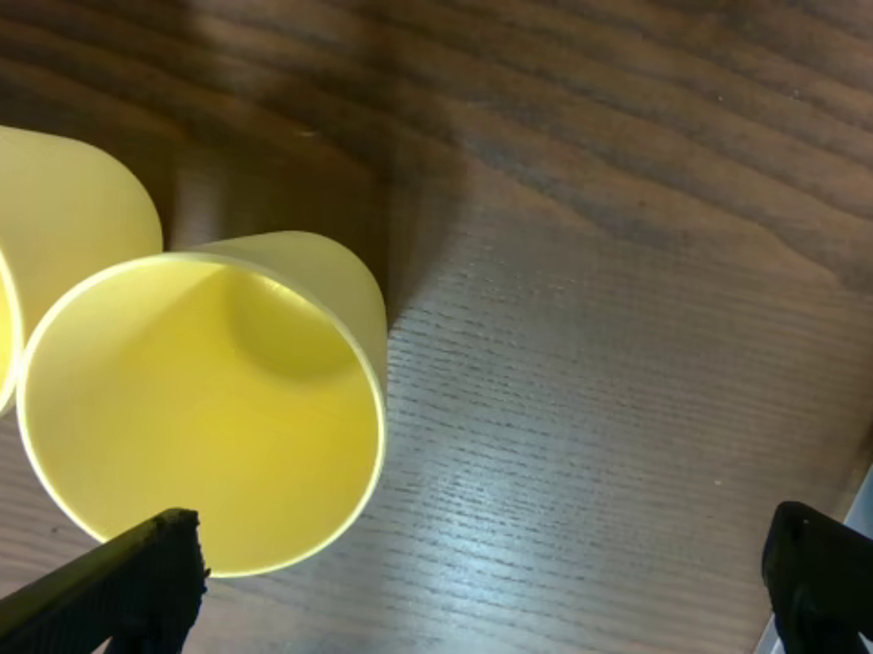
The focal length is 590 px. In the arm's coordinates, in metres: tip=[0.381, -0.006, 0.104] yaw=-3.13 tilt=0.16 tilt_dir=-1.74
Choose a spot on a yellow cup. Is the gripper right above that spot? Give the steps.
Yellow cup: pixel (17, 209)
Where the gripper would land: (460, 326)
Offset right in the picture ≈ -0.092 m
Offset up in the picture ≈ 0.047 m
Picture right, in the arm's axes = (cos(yaw), sin(yaw)) = (cos(-3.13), sin(-3.13)) = (-1.000, -0.012)
Picture up, in the arm's axes = (-sin(yaw), cos(yaw)) = (0.012, -1.000)
Move = offset right * picture right + offset up * picture up = -0.092 * (-1.000, -0.012) + 0.047 * (0.012, -1.000) = (0.093, -0.046) m
New position = tip + move = (0.381, -0.006) + (0.093, -0.046) = (0.474, -0.052) m
Distance to move = sqrt(0.093^2 + (-0.046)^2) = 0.104 m
Lined up (within 0.02 m)? 0.104 >= 0.02, so no
